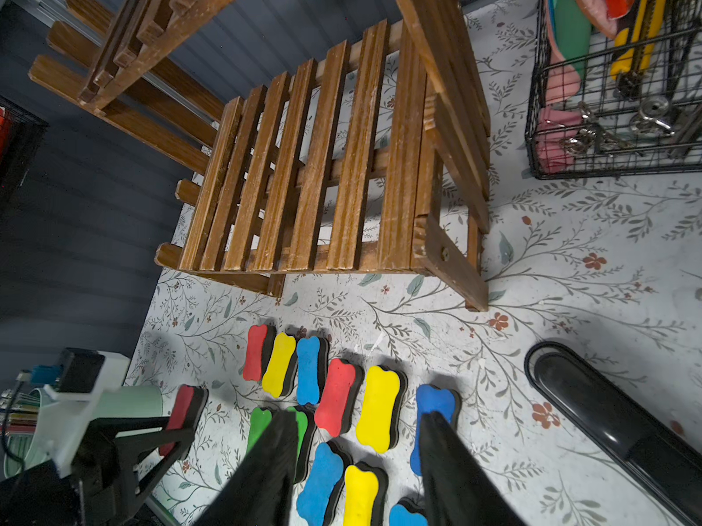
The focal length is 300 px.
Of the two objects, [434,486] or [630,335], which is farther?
[630,335]

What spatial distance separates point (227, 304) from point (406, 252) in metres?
0.418

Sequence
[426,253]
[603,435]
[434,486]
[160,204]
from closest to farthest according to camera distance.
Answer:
[434,486] < [426,253] < [603,435] < [160,204]

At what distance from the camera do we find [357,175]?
0.218 meters

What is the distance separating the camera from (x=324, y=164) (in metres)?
0.243

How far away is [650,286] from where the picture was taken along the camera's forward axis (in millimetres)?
222

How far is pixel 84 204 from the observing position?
0.613 meters

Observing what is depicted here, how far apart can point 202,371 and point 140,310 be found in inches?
12.42

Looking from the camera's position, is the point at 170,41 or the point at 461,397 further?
the point at 461,397

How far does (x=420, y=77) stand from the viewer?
210 millimetres

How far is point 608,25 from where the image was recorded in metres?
0.266

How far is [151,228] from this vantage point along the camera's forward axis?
0.711 metres

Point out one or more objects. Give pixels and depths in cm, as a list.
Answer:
- red eraser (183, 410): 34.5 cm
- brown slatted shelf (317, 173): 24.4 cm
- black stapler (627, 433): 17.0 cm

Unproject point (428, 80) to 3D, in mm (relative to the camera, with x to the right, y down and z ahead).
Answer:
(55, -119, 202)

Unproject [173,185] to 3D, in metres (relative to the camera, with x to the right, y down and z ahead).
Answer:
(-0.440, -0.181, 0.746)

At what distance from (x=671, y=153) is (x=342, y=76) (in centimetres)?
28.0

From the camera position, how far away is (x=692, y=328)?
204mm

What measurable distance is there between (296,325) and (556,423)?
0.990 ft
